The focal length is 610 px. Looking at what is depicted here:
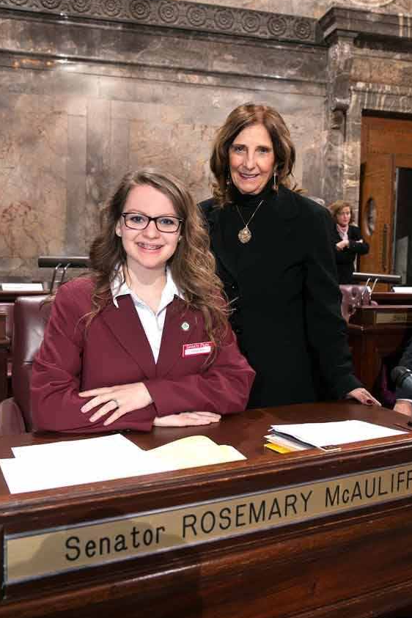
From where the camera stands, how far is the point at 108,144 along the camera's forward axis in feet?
23.5

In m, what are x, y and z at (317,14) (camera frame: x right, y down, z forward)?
(1.40, -3.70, 7.66)

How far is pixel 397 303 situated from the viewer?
5604 millimetres

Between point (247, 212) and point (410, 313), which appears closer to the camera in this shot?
point (247, 212)

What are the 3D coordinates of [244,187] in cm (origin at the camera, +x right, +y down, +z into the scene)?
(13, -42, 214)

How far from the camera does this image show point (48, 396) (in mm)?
1616

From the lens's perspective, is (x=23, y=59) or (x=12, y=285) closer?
(x=12, y=285)

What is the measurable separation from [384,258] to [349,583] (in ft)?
23.9

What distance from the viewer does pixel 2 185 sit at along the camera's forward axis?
6.83 m

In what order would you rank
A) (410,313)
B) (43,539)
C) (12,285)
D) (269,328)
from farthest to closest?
1. (12,285)
2. (410,313)
3. (269,328)
4. (43,539)

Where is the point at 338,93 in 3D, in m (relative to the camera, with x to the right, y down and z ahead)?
(1.62, -2.65, 7.50)

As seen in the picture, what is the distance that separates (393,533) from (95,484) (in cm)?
70

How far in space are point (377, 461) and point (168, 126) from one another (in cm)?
655

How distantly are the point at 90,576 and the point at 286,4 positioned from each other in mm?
7898

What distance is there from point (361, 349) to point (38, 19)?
206 inches

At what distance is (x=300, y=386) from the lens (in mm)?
2186

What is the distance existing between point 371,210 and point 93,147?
12.2ft

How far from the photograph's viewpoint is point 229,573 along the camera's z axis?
3.80ft

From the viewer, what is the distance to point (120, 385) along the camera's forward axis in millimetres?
1708

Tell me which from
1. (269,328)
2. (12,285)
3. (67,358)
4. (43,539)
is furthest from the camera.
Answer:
(12,285)

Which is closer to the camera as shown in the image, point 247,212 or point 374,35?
point 247,212

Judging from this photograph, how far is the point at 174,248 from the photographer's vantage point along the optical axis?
72.5 inches

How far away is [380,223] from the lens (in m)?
8.16
